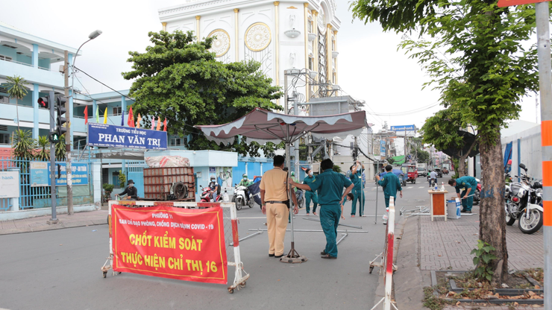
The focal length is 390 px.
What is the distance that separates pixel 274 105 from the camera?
84.8 ft

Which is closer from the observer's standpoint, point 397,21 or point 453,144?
point 397,21

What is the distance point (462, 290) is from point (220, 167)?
19909 mm

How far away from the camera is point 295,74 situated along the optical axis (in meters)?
23.8

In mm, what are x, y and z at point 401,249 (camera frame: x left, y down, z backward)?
(-2537, 1905, -7934)

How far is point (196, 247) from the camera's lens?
5.27m

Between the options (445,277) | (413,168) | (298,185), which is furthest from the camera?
(413,168)

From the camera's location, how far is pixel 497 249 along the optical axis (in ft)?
15.4

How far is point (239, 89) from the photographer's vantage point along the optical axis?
24.8 meters

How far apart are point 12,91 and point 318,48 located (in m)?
34.4

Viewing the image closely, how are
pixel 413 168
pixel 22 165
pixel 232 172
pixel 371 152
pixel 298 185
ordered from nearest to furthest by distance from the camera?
pixel 298 185 → pixel 22 165 → pixel 232 172 → pixel 413 168 → pixel 371 152

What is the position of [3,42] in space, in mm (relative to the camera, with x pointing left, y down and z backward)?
(20428, -8467, -28477)

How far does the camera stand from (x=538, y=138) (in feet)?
40.1

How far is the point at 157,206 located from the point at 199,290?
1.32 meters

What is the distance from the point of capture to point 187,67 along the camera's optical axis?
2298cm

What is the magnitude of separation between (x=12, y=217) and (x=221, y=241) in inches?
528

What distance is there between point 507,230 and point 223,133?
661cm

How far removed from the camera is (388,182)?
11.1m

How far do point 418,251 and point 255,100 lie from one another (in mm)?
18918

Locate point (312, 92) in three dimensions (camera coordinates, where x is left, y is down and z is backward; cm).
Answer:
(-468, -793, -4926)

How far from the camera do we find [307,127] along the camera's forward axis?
761cm

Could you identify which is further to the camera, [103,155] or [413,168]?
[413,168]

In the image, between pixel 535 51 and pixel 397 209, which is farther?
pixel 397 209
